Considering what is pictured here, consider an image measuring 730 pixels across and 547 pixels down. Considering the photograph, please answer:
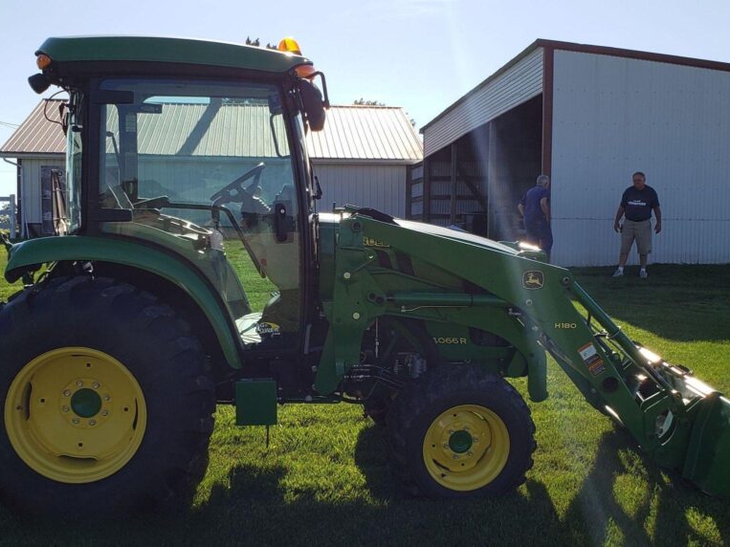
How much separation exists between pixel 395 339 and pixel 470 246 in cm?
66

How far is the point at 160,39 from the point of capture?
3276 mm

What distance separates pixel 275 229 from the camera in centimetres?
351

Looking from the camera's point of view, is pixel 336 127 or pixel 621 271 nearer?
pixel 621 271

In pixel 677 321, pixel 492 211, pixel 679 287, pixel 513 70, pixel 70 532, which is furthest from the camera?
pixel 492 211

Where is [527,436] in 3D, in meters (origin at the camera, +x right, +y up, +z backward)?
(0.81, -0.81, -3.39)

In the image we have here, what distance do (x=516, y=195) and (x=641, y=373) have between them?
1687 cm

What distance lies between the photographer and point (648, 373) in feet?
11.9

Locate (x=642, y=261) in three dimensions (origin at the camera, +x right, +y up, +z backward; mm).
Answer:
(4768, 206, -11571)

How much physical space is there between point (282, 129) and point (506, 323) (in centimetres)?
155

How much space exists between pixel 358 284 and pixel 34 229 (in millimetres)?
3070

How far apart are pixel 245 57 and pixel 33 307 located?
150 cm

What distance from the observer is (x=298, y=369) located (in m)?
3.69

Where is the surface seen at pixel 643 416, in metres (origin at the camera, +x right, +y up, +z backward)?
(1.47, -0.75, -3.55)

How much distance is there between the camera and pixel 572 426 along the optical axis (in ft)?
15.0

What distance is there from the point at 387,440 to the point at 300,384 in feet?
1.89

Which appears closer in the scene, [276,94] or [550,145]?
[276,94]

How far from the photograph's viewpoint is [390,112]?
2578cm

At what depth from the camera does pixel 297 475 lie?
12.7 feet

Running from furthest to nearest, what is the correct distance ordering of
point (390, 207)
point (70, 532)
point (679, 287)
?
1. point (390, 207)
2. point (679, 287)
3. point (70, 532)

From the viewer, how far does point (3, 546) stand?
309 centimetres

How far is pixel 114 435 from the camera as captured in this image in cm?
332

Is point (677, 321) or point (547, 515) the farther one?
point (677, 321)
